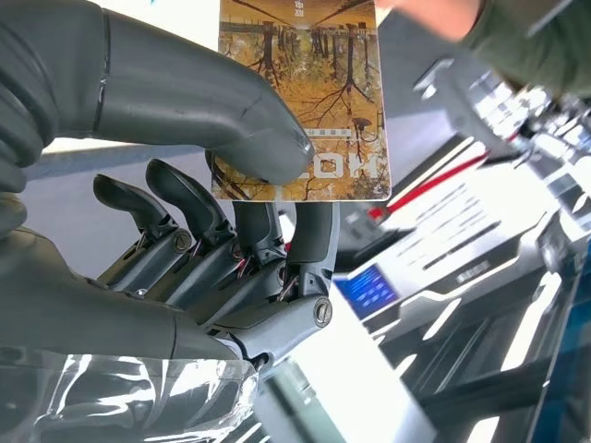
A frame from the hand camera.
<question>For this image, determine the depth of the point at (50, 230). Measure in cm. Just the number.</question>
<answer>200.3</answer>
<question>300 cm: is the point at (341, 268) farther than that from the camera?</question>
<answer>no</answer>
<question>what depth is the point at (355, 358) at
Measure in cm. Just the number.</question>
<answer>365.6</answer>
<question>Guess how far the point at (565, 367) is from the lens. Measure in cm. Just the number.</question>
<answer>314.5</answer>
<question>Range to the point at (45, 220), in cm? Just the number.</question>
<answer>191.0</answer>
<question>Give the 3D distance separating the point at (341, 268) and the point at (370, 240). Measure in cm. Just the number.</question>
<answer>19.9</answer>
